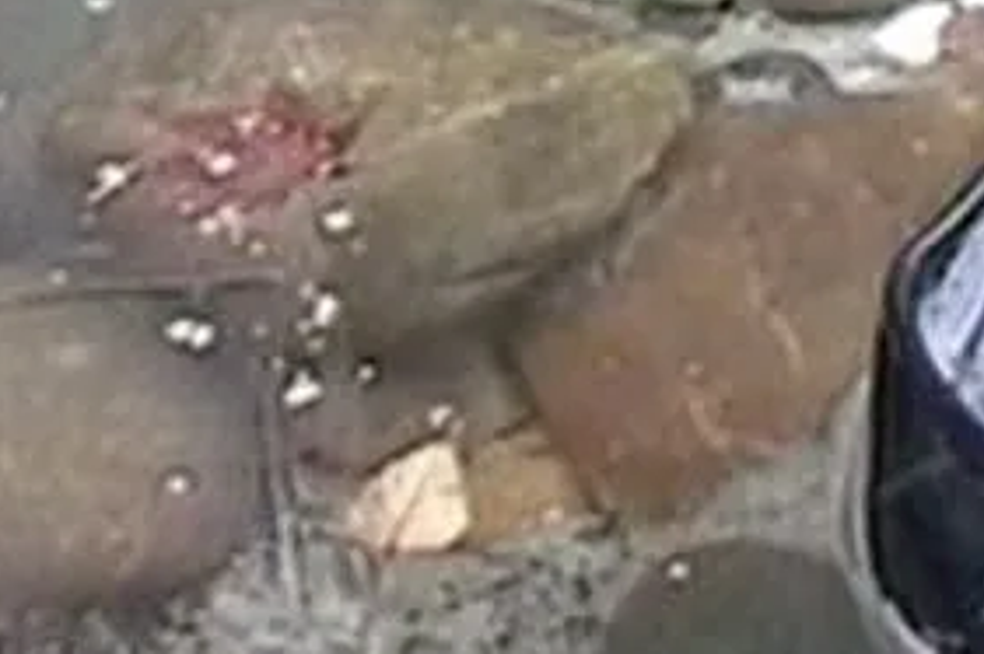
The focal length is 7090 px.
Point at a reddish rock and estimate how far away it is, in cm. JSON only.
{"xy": [747, 288], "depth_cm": 152.4}
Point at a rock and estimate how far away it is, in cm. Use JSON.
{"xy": [372, 145], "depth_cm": 154.4}
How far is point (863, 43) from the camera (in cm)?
157.7
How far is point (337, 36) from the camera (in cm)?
156.7
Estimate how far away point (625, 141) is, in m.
1.543
